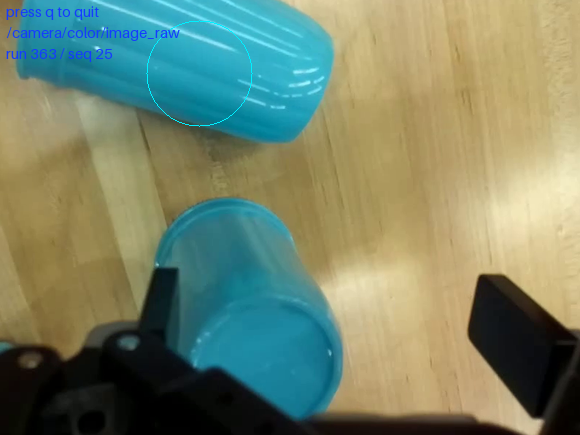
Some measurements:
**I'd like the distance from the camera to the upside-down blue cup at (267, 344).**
17.0cm

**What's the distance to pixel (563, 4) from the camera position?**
30.6cm

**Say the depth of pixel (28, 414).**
8.5cm

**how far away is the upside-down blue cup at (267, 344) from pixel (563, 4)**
25.5cm

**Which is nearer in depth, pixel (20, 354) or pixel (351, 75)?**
pixel (20, 354)

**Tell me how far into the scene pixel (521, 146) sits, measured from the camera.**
31.4cm

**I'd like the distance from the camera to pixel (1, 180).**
25.4cm

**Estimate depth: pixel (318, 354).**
17.5cm

